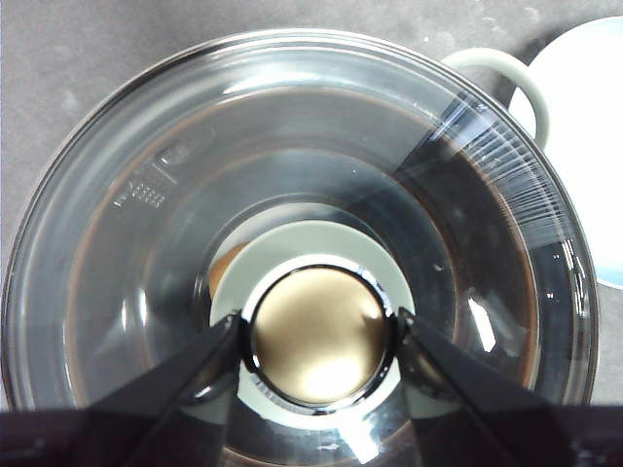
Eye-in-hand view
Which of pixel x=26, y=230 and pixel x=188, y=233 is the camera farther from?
Pixel x=188, y=233
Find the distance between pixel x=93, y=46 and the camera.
32.4 centimetres
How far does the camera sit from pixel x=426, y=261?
24.2 centimetres
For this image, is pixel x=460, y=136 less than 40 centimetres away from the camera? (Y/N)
Y
